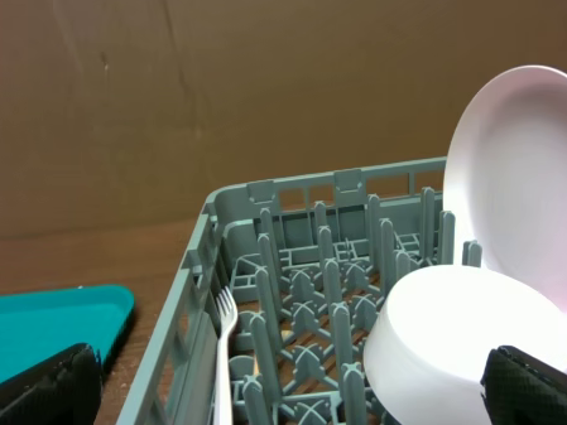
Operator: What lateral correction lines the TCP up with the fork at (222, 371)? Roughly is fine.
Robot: Left: 5 cm
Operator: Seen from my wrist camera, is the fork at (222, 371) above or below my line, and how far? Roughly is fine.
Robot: Down: 16 cm
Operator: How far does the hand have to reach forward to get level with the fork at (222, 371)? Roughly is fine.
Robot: 15 cm
